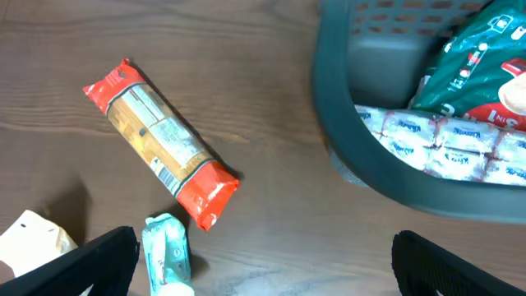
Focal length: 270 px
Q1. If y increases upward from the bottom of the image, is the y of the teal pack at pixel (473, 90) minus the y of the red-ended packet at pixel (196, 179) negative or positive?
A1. positive

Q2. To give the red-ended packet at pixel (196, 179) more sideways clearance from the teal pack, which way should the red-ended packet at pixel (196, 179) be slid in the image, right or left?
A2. left

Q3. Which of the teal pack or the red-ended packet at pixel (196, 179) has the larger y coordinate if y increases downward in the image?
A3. the red-ended packet

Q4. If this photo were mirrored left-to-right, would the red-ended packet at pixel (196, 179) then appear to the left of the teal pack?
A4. no

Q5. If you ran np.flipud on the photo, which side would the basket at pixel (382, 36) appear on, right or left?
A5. right

